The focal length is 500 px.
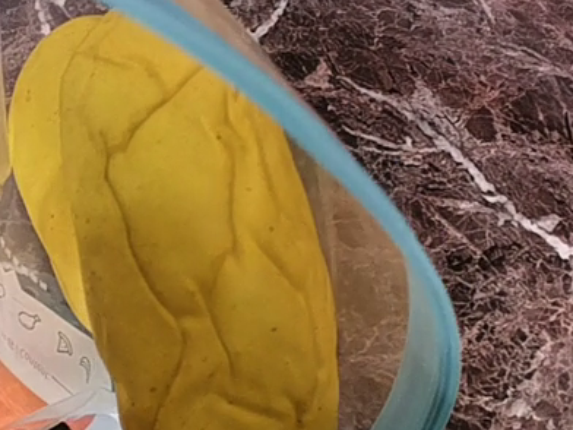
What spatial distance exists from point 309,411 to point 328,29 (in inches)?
8.04

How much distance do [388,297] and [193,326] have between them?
6.80 inches

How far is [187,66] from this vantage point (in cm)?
9.4

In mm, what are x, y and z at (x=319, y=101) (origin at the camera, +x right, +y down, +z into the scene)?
(17, -55, 243)

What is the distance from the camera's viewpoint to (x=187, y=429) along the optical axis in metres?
0.08

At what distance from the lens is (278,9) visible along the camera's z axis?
0.24 meters

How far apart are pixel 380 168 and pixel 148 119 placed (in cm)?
16.8

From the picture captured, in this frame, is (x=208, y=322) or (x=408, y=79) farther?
(x=408, y=79)

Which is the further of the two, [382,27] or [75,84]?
[382,27]

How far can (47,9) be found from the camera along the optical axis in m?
0.26

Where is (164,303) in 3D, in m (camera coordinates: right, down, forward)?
(-0.020, 0.015, 0.082)

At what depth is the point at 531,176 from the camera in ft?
0.76

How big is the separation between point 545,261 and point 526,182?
0.04 m

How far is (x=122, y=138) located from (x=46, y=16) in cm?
22.7

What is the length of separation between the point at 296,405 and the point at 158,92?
0.206 ft

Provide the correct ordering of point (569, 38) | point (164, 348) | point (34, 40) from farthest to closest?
point (34, 40), point (569, 38), point (164, 348)

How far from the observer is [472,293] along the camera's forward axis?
0.773 feet

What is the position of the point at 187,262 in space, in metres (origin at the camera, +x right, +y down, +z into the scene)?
(-0.017, 0.008, 0.083)

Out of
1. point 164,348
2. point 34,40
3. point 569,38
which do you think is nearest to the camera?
point 164,348

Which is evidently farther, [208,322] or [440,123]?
[440,123]

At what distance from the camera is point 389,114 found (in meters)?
0.24

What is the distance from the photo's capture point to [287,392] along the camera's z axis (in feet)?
0.27

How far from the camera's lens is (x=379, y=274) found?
9.44 inches
